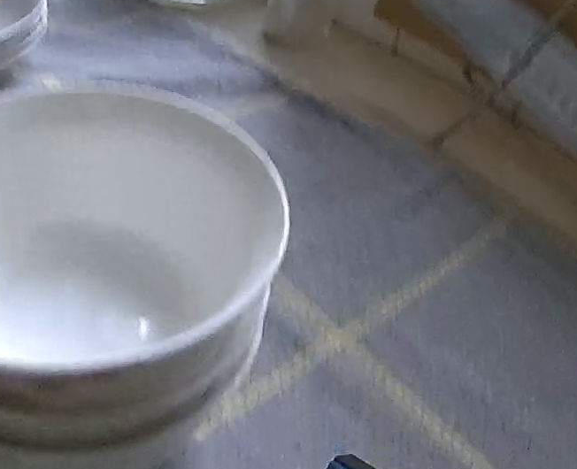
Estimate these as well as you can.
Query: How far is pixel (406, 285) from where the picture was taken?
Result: 29.6 cm
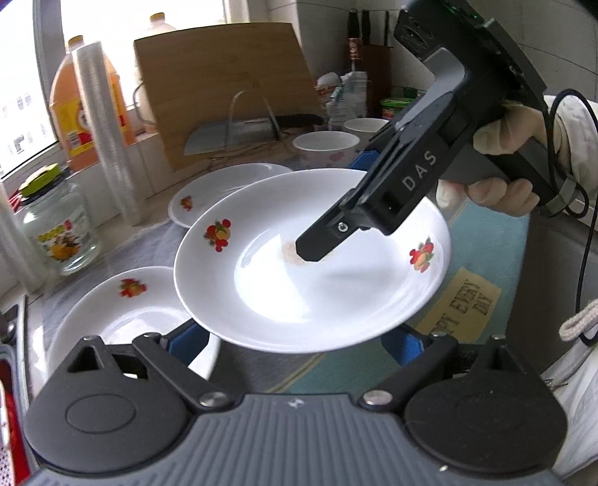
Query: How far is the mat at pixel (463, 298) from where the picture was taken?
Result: 21.3 cm
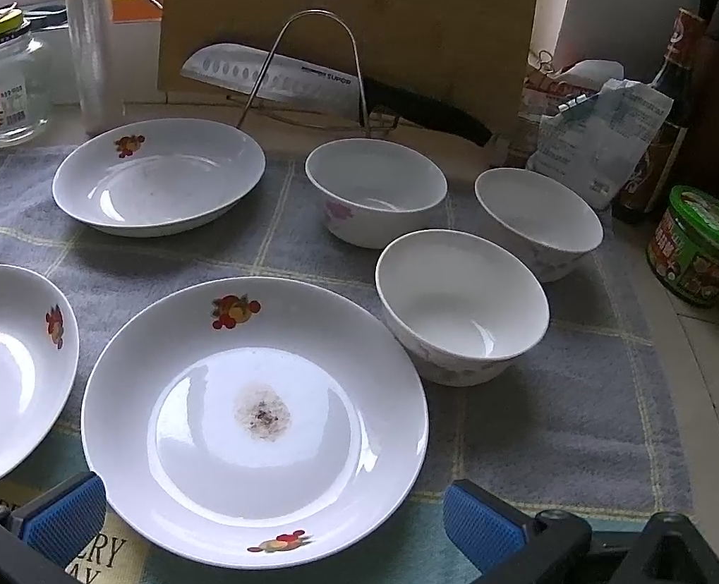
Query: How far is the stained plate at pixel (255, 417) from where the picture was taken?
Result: 27.6 cm
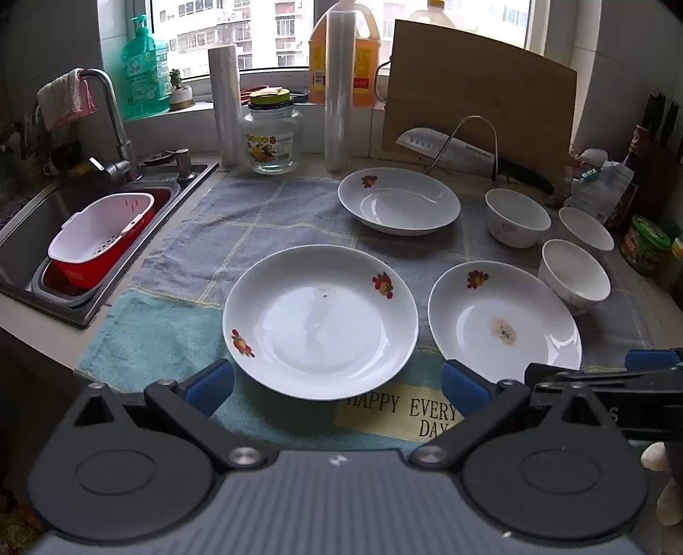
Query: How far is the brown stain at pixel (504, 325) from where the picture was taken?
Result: 30.6 cm
